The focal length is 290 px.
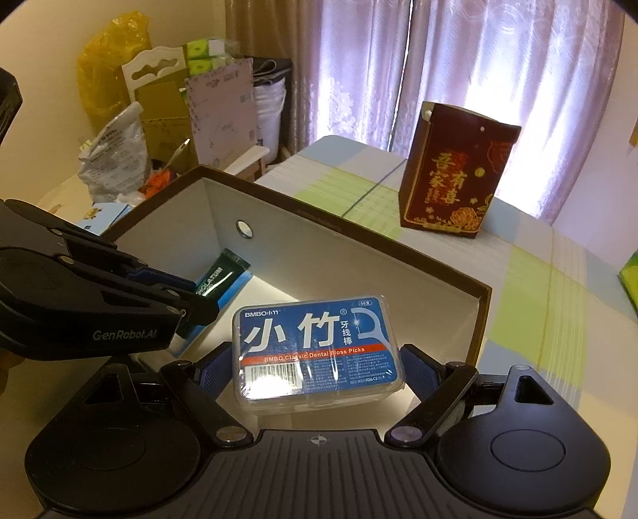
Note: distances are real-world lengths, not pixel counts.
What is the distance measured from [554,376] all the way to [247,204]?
0.350 meters

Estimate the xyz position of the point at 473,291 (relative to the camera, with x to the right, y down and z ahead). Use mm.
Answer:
(98, 10, 164)

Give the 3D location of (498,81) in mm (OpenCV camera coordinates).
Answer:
(672, -700, 750)

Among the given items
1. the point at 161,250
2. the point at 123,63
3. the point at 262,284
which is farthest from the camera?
the point at 123,63

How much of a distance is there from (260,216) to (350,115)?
1.144 m

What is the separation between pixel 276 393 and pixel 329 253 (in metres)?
0.132

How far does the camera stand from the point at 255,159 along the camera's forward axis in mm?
1159

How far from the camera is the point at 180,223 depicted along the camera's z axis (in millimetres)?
249

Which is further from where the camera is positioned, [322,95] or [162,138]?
[322,95]

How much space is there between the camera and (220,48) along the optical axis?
2.912ft

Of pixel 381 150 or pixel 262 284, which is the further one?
pixel 381 150

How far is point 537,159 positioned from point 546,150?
57 millimetres

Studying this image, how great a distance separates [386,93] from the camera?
1004 millimetres

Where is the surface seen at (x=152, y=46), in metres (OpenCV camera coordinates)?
(-0.715, -1.016, 0.889)

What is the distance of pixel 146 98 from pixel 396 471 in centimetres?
115.1

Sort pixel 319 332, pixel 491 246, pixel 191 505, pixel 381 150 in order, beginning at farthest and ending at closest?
pixel 381 150 → pixel 491 246 → pixel 319 332 → pixel 191 505

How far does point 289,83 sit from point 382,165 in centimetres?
97.4

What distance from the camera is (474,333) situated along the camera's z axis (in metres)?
0.148

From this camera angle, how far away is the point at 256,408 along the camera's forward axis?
102mm

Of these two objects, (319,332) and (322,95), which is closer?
(319,332)

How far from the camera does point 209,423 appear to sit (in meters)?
0.060

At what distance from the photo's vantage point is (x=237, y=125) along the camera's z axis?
1032 mm

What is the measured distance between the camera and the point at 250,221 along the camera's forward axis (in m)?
0.248
